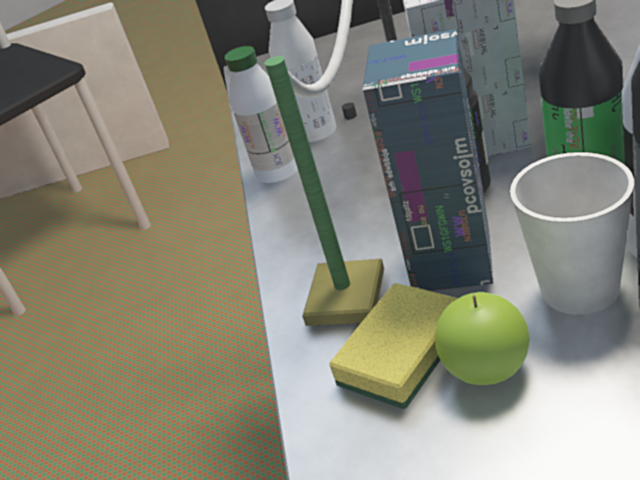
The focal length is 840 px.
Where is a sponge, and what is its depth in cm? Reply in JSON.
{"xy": [392, 347], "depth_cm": 61.7}
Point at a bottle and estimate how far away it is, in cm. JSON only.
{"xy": [581, 86], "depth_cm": 63.7}
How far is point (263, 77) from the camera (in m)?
0.843
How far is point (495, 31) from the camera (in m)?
0.756
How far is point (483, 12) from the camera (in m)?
0.745
